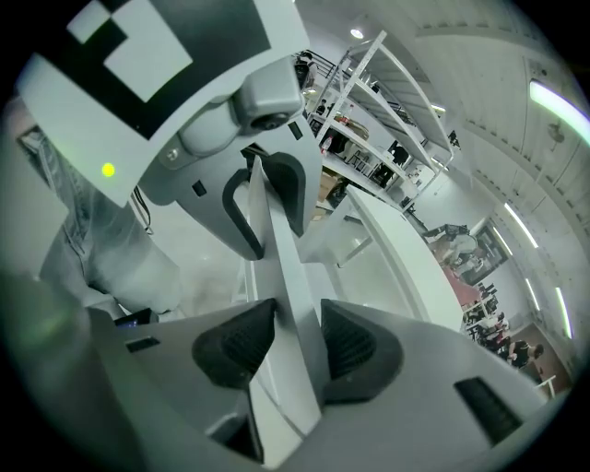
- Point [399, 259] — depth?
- 40.7cm
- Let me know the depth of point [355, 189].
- 66.6cm
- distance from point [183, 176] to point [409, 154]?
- 313.1cm
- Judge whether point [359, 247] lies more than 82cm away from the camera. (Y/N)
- Y
